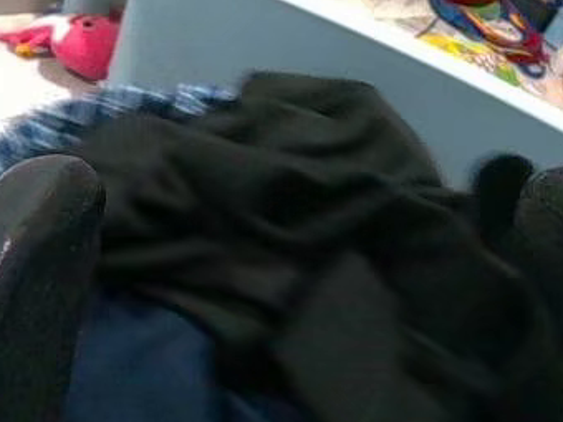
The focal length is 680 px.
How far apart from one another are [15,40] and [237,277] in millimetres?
1134

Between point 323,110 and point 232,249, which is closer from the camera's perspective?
point 232,249

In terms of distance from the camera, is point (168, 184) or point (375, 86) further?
point (375, 86)

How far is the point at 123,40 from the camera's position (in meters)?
0.496

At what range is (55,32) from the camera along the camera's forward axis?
1.194m

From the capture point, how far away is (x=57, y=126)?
13.57 inches

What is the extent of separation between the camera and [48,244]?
3.10 inches

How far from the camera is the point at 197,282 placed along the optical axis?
0.850 feet

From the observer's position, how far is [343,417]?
0.847ft

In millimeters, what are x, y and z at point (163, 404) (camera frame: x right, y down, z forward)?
(-40, 65, 238)

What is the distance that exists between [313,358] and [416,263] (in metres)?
0.067

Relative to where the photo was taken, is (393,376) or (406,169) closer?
(393,376)

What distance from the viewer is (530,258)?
4.04 inches

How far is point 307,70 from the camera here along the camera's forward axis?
44.5 centimetres

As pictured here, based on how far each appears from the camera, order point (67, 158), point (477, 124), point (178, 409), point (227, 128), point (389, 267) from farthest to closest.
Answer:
1. point (477, 124)
2. point (227, 128)
3. point (389, 267)
4. point (178, 409)
5. point (67, 158)

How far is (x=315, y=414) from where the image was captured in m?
0.256

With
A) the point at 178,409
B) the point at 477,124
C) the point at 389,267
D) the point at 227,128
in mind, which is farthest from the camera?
the point at 477,124

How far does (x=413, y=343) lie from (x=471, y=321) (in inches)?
1.09

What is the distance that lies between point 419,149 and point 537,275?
0.308 metres

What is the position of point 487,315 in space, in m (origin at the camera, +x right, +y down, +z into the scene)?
(0.087, 0.044, 0.294)

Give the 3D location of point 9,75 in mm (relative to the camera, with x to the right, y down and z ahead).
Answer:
(-486, -243, 1184)

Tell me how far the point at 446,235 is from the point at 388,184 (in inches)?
1.33

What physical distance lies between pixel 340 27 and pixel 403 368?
23.4 cm
